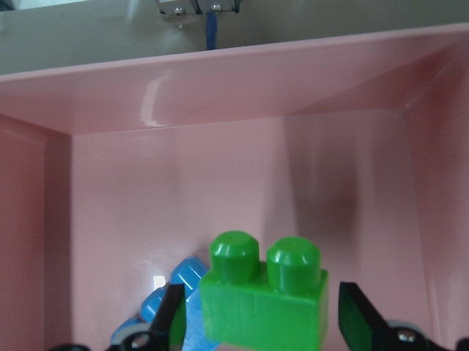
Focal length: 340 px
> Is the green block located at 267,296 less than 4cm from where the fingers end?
yes
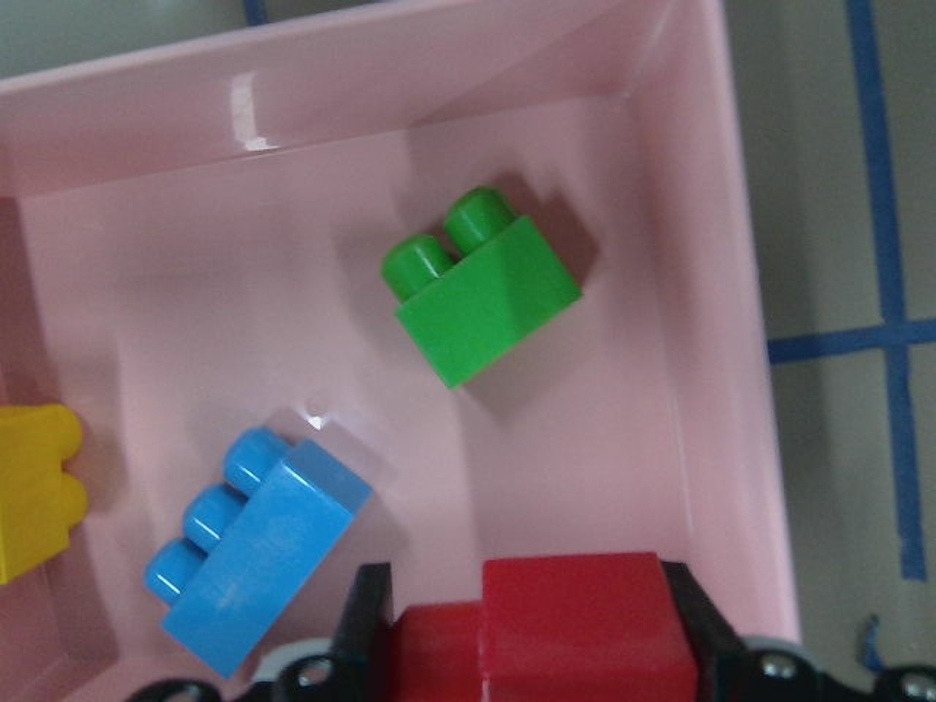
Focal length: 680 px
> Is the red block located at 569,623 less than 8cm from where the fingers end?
yes
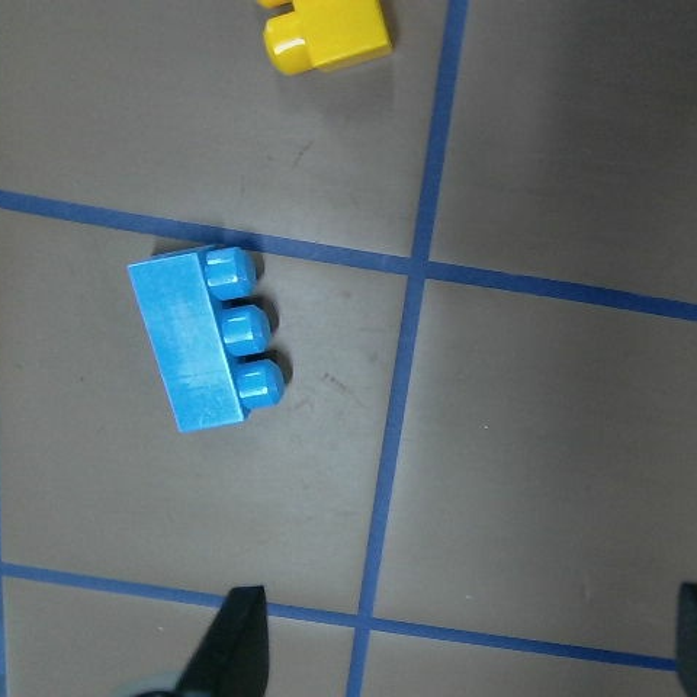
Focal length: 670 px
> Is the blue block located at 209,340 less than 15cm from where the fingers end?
no
